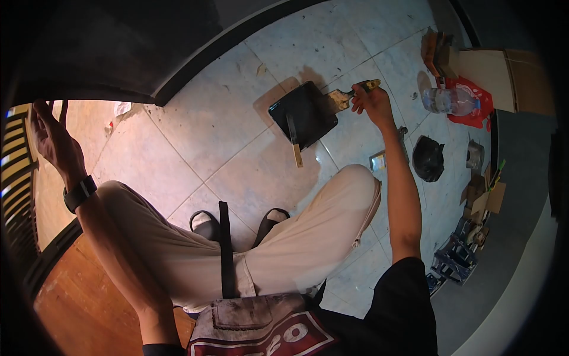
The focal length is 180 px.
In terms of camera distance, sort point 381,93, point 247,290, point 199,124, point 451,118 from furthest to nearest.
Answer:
1. point 451,118
2. point 199,124
3. point 381,93
4. point 247,290

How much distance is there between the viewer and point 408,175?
0.333 meters

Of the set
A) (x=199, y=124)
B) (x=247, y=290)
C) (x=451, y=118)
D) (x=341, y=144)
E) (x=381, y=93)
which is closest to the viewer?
(x=247, y=290)

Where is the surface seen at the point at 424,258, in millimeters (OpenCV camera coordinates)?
(1205, 698, 1097)

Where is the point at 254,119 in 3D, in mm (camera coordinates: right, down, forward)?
(-91, -177, 549)

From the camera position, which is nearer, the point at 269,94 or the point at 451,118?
the point at 269,94

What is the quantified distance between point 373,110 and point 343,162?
30.9 cm

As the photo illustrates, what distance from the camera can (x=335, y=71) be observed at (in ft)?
1.791

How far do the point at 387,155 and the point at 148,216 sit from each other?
1.685ft

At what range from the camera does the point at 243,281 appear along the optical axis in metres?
0.322

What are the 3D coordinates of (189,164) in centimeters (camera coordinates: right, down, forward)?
(-30.8, -3.8, 54.4)

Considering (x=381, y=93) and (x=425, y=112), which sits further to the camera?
(x=425, y=112)

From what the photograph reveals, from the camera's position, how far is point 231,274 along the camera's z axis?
1.040 ft

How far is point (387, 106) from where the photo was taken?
36.1 cm

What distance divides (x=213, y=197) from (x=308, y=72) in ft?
1.741

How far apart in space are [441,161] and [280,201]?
82.6 centimetres

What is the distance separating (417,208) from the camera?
12.18 inches

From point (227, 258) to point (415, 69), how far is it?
3.380 ft

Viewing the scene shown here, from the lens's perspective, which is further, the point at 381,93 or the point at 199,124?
the point at 199,124

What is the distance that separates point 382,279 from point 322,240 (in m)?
0.156

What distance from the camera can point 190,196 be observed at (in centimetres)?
57.6

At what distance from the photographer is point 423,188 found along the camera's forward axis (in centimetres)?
80.4

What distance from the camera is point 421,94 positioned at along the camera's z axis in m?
0.640
